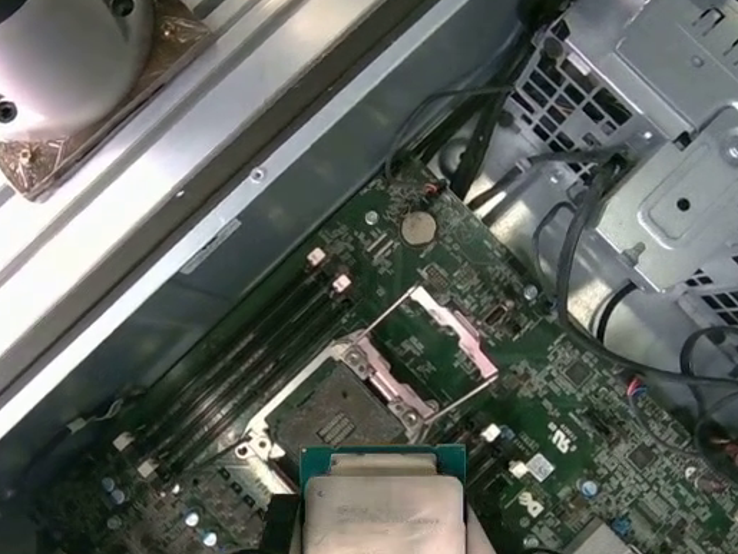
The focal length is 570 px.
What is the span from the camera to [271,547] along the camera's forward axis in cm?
12.1

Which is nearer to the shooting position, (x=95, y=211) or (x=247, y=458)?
(x=247, y=458)

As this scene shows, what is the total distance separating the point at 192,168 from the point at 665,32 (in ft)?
0.872

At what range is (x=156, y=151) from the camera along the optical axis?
360mm

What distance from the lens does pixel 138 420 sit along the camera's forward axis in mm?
316

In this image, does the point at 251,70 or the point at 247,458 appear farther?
the point at 251,70

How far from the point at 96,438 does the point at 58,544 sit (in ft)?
0.190

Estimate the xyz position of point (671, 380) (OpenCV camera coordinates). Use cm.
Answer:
(16.5, 5.6, 31.1)

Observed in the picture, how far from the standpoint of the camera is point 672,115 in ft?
0.851

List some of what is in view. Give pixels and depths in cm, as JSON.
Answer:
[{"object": "cpu cover", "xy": [459, 331], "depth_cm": 32.2}]

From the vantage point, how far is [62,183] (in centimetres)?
35.8

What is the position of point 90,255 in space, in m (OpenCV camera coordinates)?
(-0.176, -0.014, 0.353)

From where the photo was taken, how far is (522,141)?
1.179 feet

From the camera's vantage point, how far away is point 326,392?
0.319 meters

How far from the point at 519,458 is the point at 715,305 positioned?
143 millimetres

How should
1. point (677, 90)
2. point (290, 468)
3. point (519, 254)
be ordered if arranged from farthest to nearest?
point (519, 254) → point (290, 468) → point (677, 90)

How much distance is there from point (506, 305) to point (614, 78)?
0.409ft

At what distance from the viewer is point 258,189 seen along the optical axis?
0.184 m
